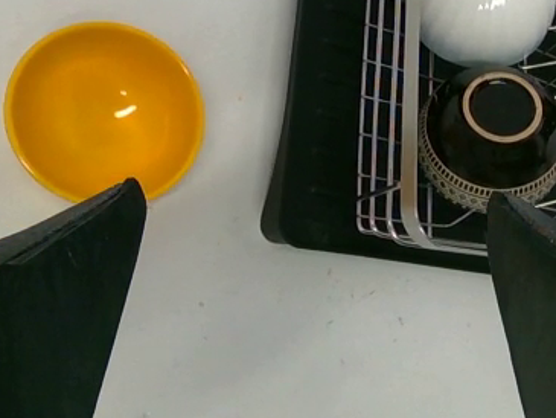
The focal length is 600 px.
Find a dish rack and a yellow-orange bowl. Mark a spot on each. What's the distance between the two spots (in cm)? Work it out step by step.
Dish rack: at (405, 214), depth: about 34.1 cm
Yellow-orange bowl: at (104, 107), depth: about 38.0 cm
Offset in the image plane: about 19.8 cm
Depth offset = 38.0 - 34.1 = 3.9 cm
Straight-line distance = sqrt(offset in the image plane^2 + depth offset^2) = sqrt(19.8^2 + 3.9^2) = 20.2 cm
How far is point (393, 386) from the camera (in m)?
0.473
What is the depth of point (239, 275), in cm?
42.6
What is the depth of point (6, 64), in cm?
37.5
